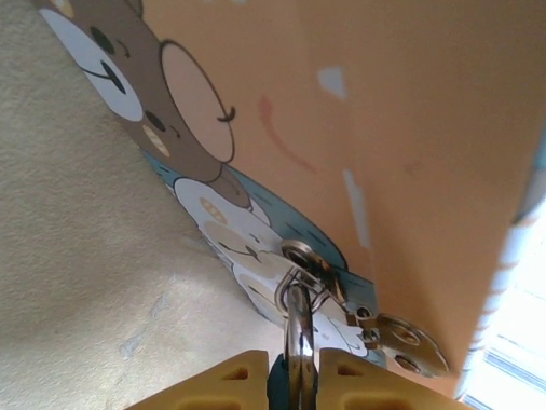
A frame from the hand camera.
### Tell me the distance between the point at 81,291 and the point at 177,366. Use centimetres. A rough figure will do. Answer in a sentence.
The vector from the point at 81,291 to the point at 177,366 has a length of 5 cm.

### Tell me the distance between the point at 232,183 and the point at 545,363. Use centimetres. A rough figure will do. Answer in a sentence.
The vector from the point at 232,183 to the point at 545,363 has a length of 64 cm.

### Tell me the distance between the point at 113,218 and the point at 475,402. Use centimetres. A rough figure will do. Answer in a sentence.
The vector from the point at 113,218 to the point at 475,402 has a length of 63 cm.

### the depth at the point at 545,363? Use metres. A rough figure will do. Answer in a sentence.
Measured from the camera, the point at 545,363 is 0.55 m away.

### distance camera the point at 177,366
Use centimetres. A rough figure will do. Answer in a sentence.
The point at 177,366 sits 13 cm from the camera.

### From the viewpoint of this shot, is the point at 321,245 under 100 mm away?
Yes.

